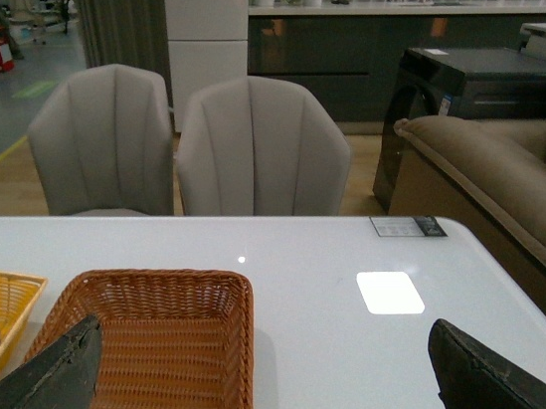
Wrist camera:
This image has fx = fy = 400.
What's the straight-line gap from fingertip to the brown basket seen at (171, 407)? -> 38.5 cm.
